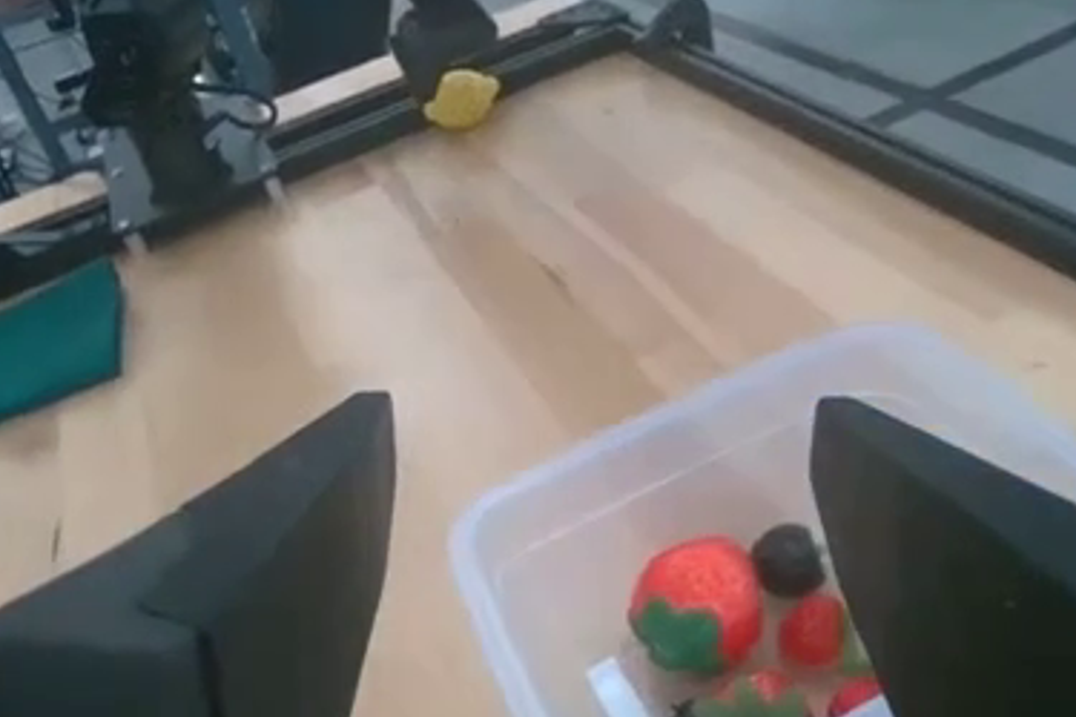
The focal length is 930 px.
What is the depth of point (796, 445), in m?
0.336
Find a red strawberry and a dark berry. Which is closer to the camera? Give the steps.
Red strawberry: pixel (695, 600), depth ~ 30.3 cm
Dark berry: pixel (787, 554), depth ~ 33.5 cm
Depths: 30.3 < 33.5
Closer to the camera: red strawberry
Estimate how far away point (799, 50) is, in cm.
274.8
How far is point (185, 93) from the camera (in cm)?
66.7
